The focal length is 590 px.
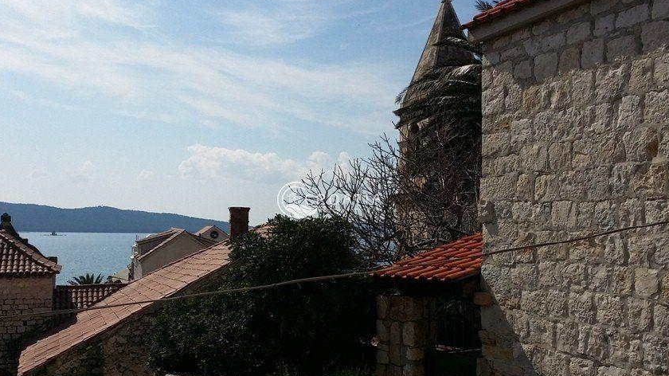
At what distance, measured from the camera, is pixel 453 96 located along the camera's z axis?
1401 cm

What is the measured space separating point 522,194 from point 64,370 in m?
11.6

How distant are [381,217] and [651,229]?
375 inches

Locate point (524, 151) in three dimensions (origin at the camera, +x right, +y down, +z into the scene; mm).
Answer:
(1925, -366, 5996)

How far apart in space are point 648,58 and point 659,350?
2390 mm

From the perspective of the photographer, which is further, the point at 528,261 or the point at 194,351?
the point at 194,351

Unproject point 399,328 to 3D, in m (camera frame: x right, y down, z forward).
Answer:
(0.81, 1.76, 7.33)

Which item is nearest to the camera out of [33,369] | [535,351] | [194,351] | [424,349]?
[535,351]

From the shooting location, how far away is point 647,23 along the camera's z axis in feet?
16.2

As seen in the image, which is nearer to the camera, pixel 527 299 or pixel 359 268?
pixel 527 299

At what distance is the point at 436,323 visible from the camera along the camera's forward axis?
7.42 meters

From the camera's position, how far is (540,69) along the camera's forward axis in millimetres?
5869

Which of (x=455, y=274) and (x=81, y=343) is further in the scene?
(x=81, y=343)

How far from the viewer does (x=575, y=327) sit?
211 inches

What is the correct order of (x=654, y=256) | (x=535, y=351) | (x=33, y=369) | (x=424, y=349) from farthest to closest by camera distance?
1. (x=33, y=369)
2. (x=424, y=349)
3. (x=535, y=351)
4. (x=654, y=256)

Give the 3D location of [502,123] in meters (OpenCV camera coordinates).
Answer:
(1.78, -0.69, 6.28)

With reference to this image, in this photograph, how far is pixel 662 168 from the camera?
15.7ft

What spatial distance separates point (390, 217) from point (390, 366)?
669cm

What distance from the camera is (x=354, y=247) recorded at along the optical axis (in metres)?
12.8

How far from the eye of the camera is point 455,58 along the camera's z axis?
14526mm

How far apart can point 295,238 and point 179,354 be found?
307 centimetres

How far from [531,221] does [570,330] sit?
1105mm

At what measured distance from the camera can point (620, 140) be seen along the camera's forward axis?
5.09 metres
